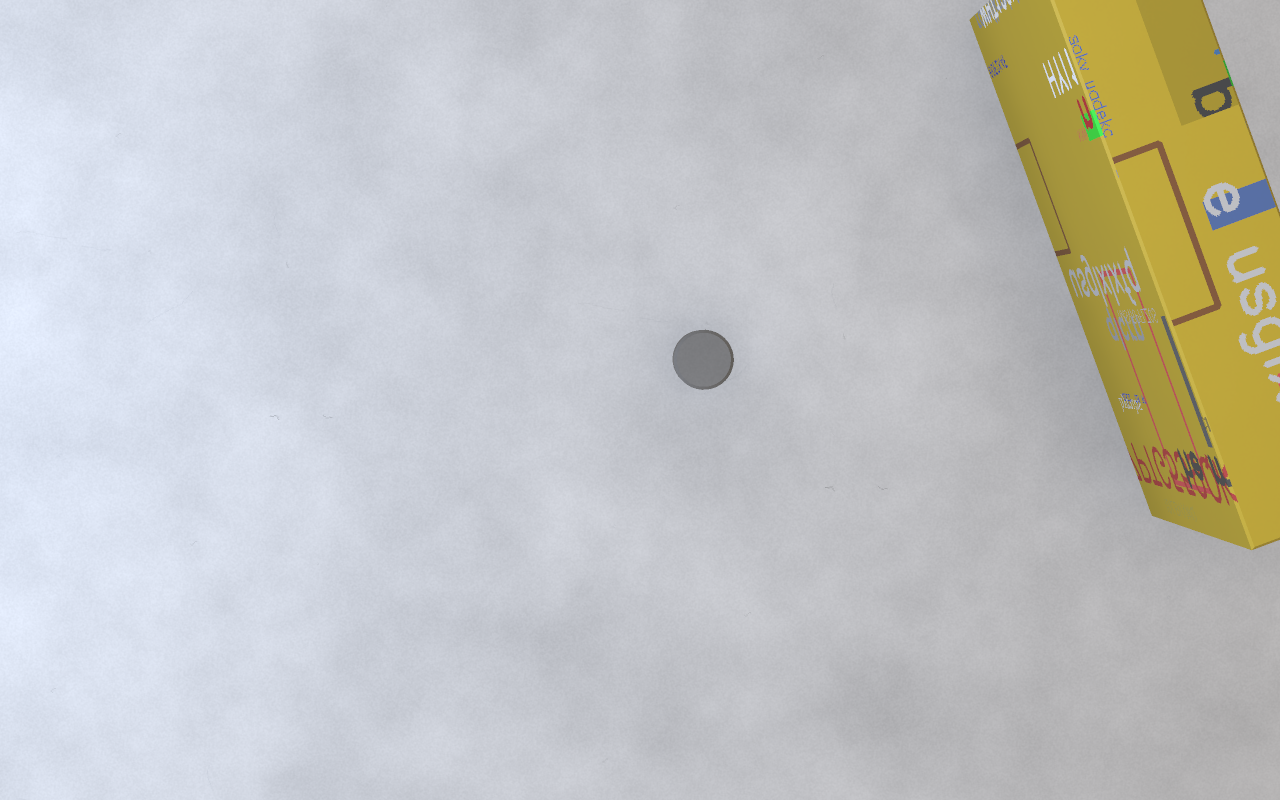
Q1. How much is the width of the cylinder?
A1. 0.8 in

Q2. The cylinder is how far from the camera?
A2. 22.1 in

